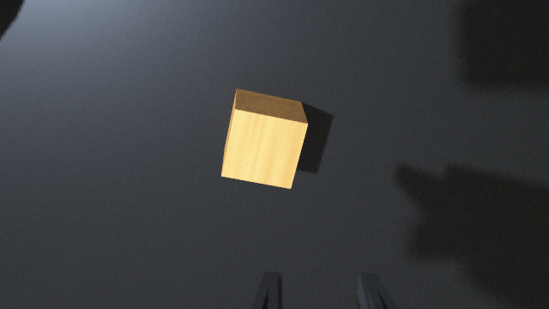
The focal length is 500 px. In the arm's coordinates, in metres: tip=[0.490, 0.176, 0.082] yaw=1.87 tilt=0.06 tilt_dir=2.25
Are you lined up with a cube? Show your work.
Cube: at (264, 139)
Going straight down, the gripper lands at: (289, 137)
Offset right in the picture ~ -0.010 m
Offset up in the picture ~ 0.000 m
Picture right, in the arm's axes = (cos(yaw), sin(yaw)) = (cos(1.87), sin(1.87)) = (-0.295, 0.956)
Picture up, in the arm's axes = (-sin(yaw), cos(yaw)) = (-0.956, -0.295)
Move = offset right * picture right + offset up * picture up = -0.010 * (-0.295, 0.956) + 0.000 * (-0.956, -0.295) = (0.003, -0.010) m
New position = tip + move = (0.490, 0.176) + (0.003, -0.010) = (0.493, 0.166) m
Distance to move = sqrt(0.003**2 + (-0.010)**2) = 0.010 m
Lined up (within 0.02 m)? 0.010 < 0.02, so yes
